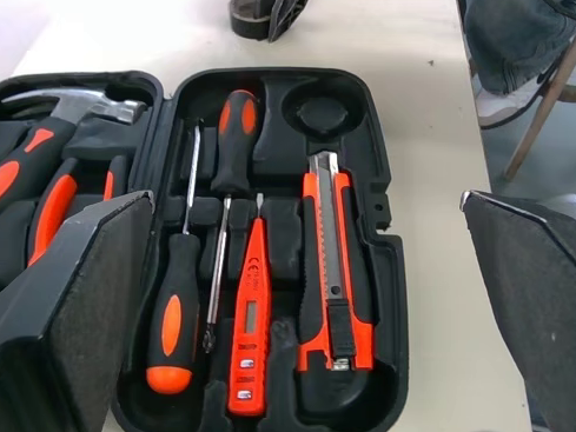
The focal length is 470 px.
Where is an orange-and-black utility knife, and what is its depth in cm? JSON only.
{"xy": [246, 400], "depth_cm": 20.2}
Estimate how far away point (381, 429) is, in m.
0.19
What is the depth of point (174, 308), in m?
0.22
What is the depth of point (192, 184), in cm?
27.2
